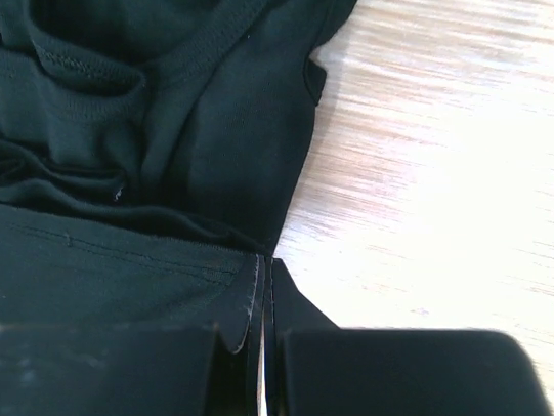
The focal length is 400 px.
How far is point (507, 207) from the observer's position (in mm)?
173

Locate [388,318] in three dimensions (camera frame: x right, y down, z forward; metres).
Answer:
(0.056, 0.056, 0.202)

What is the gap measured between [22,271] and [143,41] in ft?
0.463

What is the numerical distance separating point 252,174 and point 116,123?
0.064 metres

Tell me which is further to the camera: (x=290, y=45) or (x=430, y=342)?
(x=290, y=45)

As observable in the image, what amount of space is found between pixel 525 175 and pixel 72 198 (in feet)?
0.657

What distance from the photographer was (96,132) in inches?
6.94

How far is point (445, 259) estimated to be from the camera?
186mm

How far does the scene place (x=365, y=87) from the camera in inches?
6.62

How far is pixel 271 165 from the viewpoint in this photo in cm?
17.7

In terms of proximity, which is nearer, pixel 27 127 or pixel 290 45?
pixel 290 45

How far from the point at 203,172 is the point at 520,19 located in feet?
0.456

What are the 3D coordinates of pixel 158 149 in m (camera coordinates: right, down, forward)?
(-0.055, -0.027, 0.185)

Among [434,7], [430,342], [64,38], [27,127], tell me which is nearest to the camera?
[430,342]

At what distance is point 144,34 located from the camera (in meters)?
0.172

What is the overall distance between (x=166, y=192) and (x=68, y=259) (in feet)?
0.213

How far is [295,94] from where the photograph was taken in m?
0.166

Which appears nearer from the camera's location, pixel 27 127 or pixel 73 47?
pixel 73 47

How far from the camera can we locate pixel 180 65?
16.8 centimetres

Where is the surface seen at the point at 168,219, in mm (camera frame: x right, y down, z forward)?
(-50, 5, 183)

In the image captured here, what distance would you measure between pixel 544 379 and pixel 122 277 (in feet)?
0.714

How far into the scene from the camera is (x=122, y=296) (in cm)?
21.0

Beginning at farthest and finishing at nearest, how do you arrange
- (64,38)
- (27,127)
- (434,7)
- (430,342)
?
(27,127) → (64,38) → (434,7) → (430,342)
